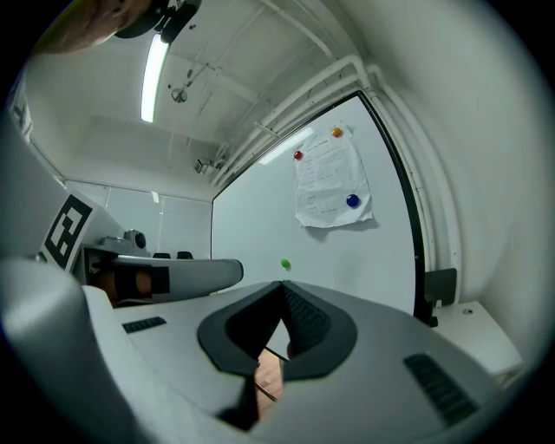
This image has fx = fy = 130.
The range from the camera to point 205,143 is 2.78 metres.
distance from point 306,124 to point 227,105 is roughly 2.37 metres
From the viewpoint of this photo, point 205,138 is 2.38 metres away.
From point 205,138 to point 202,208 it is 1.56 metres.
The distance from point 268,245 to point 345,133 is 0.44 metres.
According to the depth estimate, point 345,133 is 0.31 metres from the camera.
